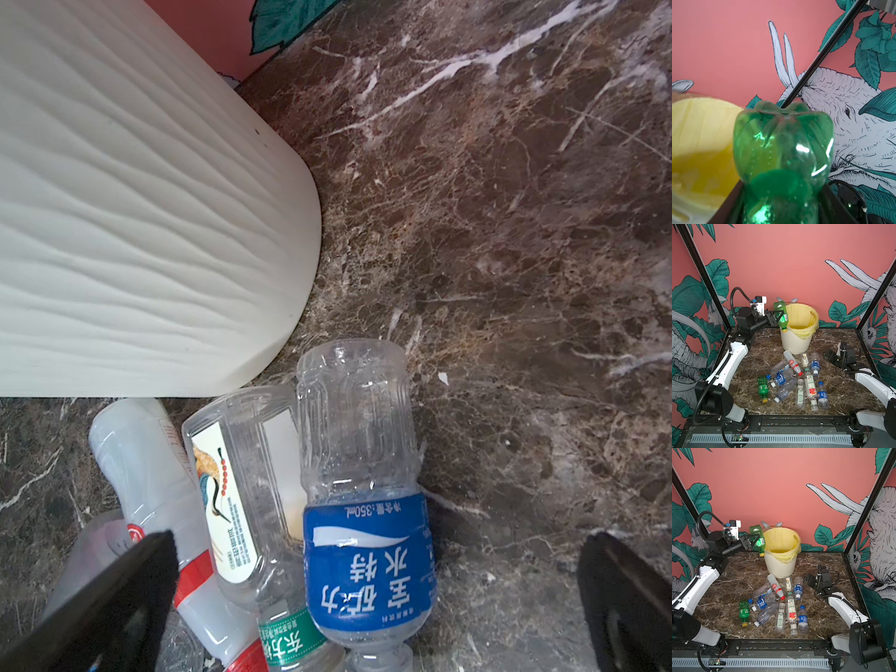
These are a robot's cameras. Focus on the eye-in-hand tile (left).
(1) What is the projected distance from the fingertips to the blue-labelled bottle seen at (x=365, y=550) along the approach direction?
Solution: Approximately 5.4 centimetres.
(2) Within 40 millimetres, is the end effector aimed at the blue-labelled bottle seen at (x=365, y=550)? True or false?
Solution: False.
